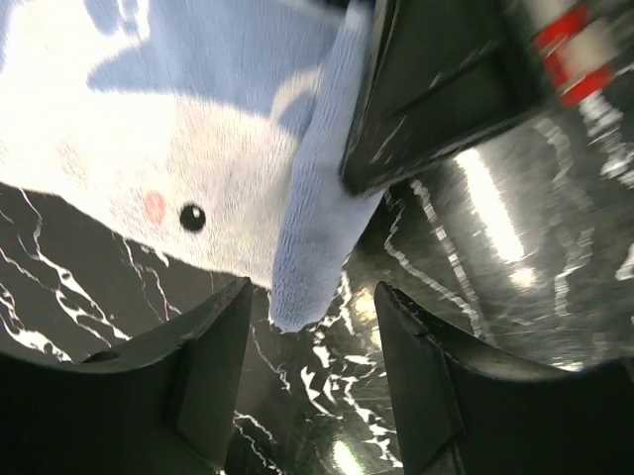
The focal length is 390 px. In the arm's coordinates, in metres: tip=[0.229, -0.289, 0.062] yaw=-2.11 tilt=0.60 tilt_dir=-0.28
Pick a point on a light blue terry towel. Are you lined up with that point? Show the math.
Light blue terry towel: at (188, 123)
Going straight down, the gripper lands at: (323, 269)
Offset right in the picture ≈ -0.068 m
Offset up in the picture ≈ 0.062 m
Picture right, in the arm's axes = (cos(yaw), sin(yaw)) = (cos(-2.11), sin(-2.11)) = (-0.513, -0.858)
Picture up, in the arm's axes = (-sin(yaw), cos(yaw)) = (0.858, -0.513)
Move = offset right × picture right + offset up × picture up = -0.068 × (-0.513, -0.858) + 0.062 × (0.858, -0.513) = (0.088, 0.027) m
New position = tip + move = (0.229, -0.289) + (0.088, 0.027) = (0.317, -0.262) m
Length of the move = √(0.088² + 0.027²) = 0.092 m
Lined up (within 0.02 m)? 0.092 ≥ 0.02, so no
